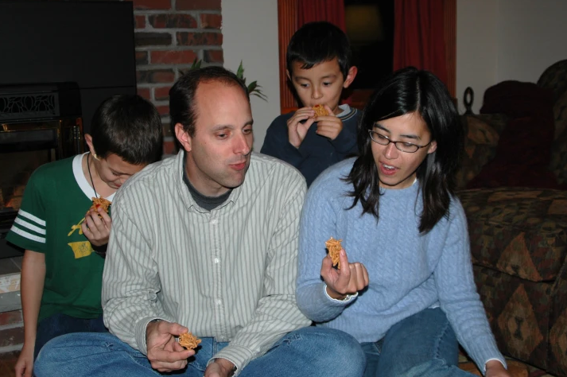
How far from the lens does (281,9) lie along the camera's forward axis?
382 cm

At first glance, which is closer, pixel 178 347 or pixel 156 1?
pixel 178 347

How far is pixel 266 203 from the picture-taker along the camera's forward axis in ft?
5.86

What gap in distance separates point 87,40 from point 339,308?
1887 mm

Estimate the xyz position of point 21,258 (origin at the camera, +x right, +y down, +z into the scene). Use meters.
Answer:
(-1.15, 0.31, 2.83)

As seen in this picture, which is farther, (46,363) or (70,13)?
(70,13)

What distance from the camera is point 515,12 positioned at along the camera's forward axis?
4.52 metres

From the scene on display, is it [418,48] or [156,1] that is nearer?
[156,1]

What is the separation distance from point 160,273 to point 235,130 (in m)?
0.45

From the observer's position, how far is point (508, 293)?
232 centimetres

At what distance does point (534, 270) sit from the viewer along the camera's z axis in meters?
2.20

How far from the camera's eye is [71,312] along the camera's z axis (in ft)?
6.76

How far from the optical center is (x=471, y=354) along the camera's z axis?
166 centimetres

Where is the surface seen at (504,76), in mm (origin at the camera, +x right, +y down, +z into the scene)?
(1610, -813, 4661)

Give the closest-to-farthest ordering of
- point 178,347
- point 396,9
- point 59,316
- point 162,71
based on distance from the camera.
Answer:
1. point 178,347
2. point 59,316
3. point 162,71
4. point 396,9

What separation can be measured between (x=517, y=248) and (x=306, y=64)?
1.01 metres

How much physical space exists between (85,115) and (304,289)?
1689mm

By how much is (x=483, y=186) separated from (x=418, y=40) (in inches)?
67.6

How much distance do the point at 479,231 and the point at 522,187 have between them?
1.77ft

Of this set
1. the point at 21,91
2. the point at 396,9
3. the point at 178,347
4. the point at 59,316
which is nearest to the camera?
the point at 178,347

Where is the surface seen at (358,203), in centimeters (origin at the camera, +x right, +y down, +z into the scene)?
(21, 4, 178)

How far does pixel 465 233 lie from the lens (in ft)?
5.87

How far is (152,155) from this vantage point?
80.5 inches
